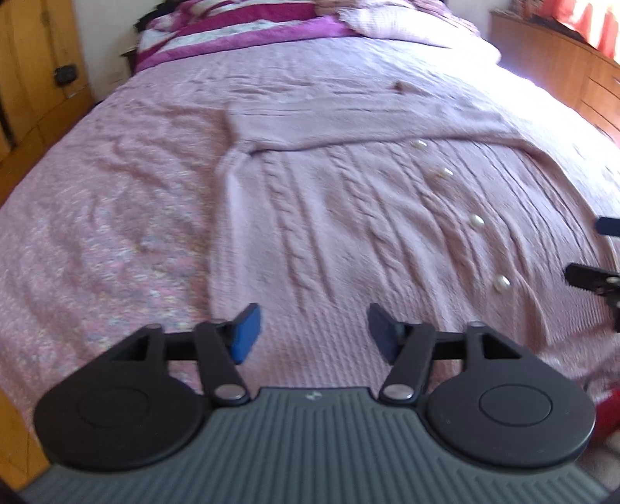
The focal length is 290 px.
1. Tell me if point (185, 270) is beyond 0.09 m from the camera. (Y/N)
Y
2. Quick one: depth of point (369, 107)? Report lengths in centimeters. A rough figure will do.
About 37 cm
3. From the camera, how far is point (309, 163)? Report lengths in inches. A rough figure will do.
About 12 in
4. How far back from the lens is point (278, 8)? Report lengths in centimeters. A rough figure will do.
About 128 cm
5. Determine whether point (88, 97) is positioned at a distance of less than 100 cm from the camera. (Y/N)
N
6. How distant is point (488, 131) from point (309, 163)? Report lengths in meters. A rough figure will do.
About 0.28 m
